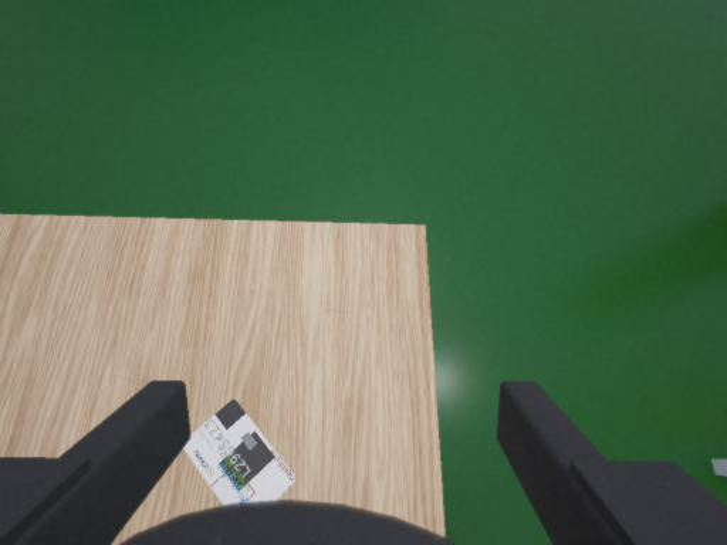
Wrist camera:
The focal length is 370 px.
[request] Find which of the spot at [717, 111] and the spot at [452, 427] lies farther from the camera.
A: the spot at [717, 111] B: the spot at [452, 427]
[reply] A
[request] Say whether the card located at [237, 459] is located less than 470 mm from the camera that shot this.
A: No B: Yes
[reply] B
[request] Compared with the spot at [95, 267], is the spot at [504, 315] closer to the camera?
A: No B: Yes
[reply] A
[request] Estimate the camera's range to the spot at [456, 496].
A: 1749 mm B: 1012 mm C: 3023 mm D: 5227 mm
[reply] B
